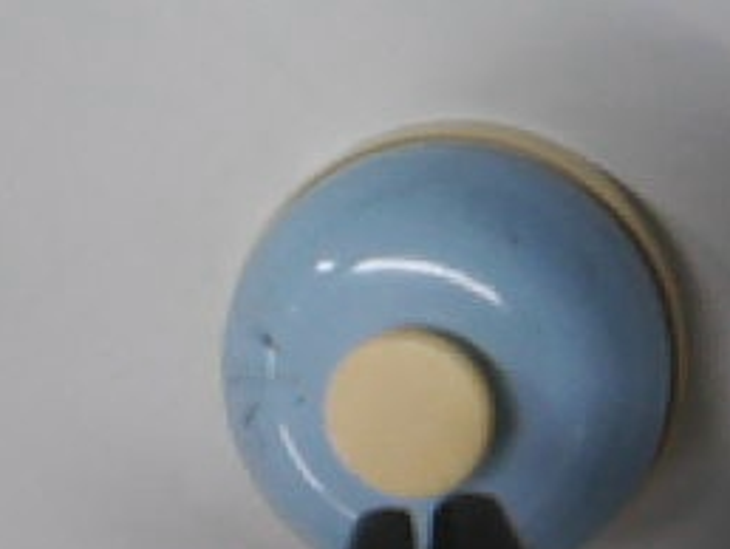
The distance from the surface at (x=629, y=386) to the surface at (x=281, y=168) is 63 mm.
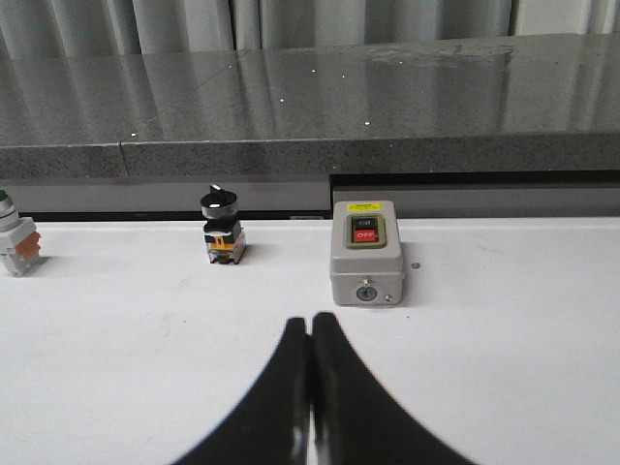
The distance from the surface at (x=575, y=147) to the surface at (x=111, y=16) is 993 mm.
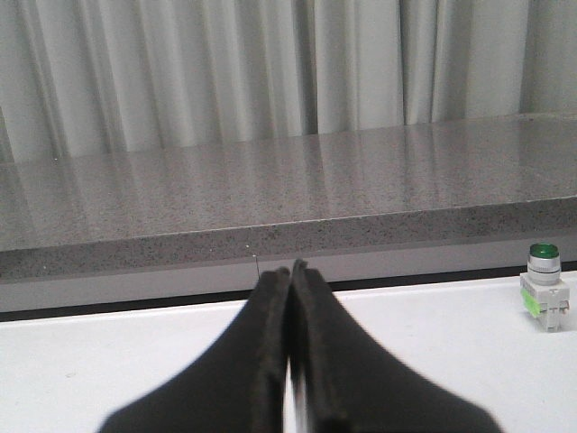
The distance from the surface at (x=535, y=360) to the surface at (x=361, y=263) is 204 mm.
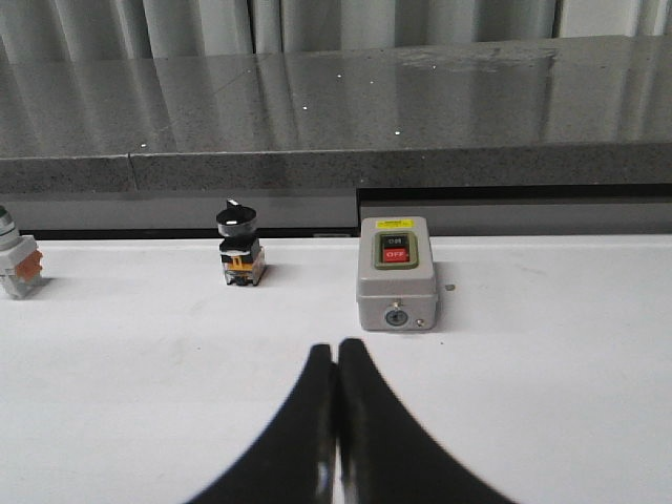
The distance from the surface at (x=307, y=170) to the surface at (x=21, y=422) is 299 mm.
